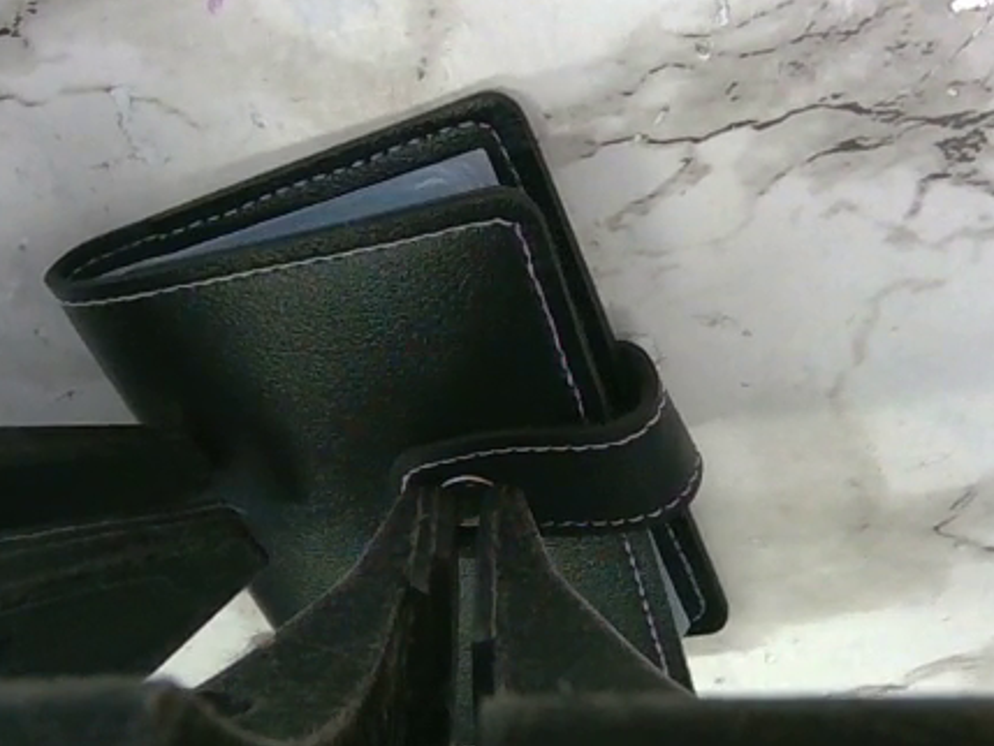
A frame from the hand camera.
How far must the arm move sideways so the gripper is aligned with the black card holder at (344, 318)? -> 16 mm to the left
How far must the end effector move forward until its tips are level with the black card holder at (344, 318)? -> About 12 mm
